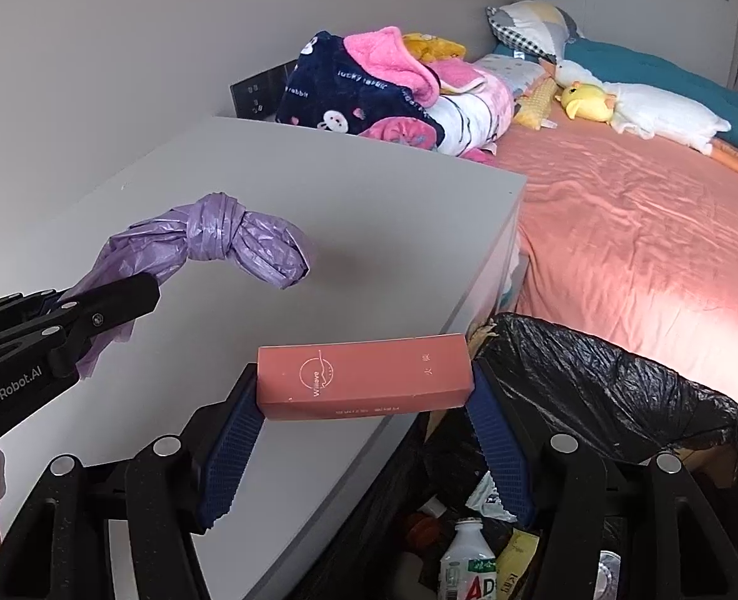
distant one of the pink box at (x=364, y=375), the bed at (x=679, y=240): the bed
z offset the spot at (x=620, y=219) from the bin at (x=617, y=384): 17 inches
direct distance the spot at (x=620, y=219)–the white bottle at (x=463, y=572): 30 inches
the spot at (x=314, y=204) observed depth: 13 inches
